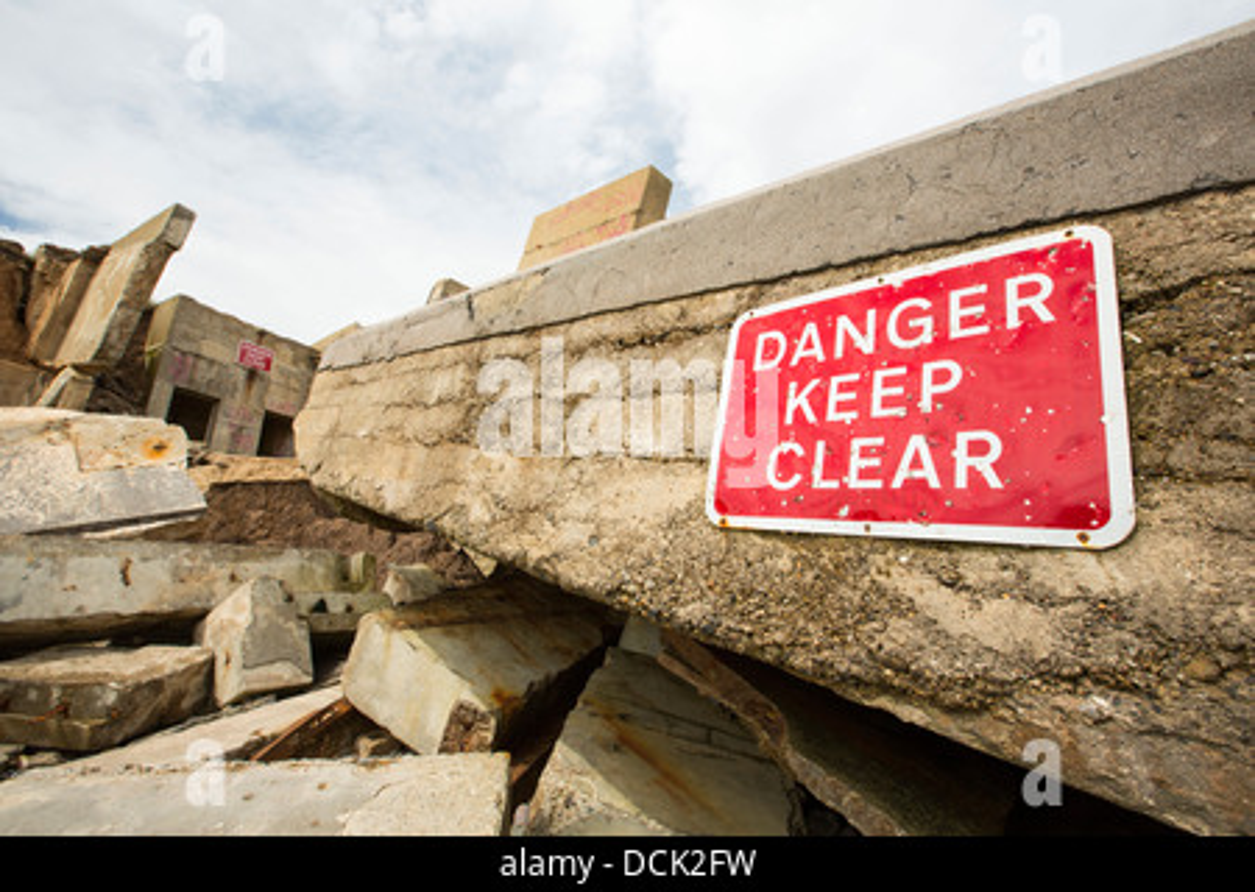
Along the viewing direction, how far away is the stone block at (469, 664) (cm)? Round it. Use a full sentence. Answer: The stone block at (469, 664) is at a depth of 136 cm.
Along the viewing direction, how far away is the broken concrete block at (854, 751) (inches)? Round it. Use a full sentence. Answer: In camera coordinates, the broken concrete block at (854, 751) has a depth of 39 in.
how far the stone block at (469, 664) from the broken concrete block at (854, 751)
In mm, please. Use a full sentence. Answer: The segment joining the stone block at (469, 664) and the broken concrete block at (854, 751) has a length of 818 mm.
